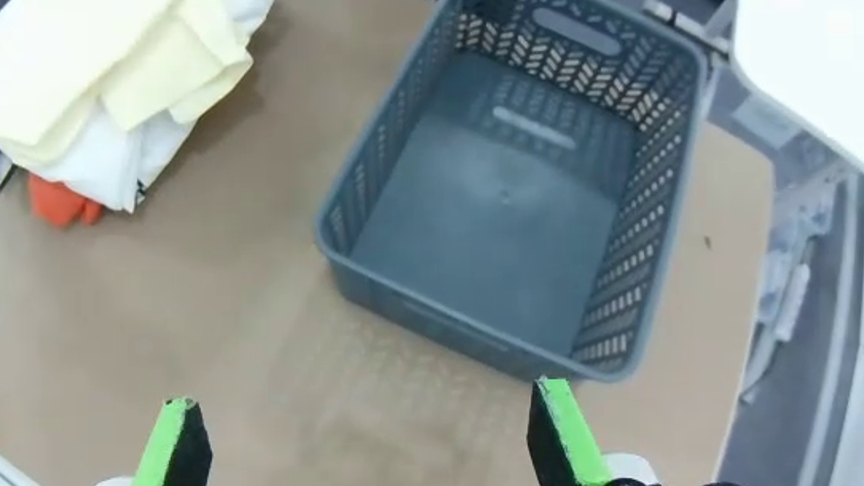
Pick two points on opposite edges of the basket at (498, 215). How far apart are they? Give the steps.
Actual span ≈ 22.3 cm
Opposite edges: (381, 107), (671, 239)
Span in the image = sqrt((671 - 381)^2 + (239 - 107)^2) = 319 px
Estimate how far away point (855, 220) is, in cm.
152.9
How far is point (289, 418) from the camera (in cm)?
43.4
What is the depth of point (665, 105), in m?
0.473
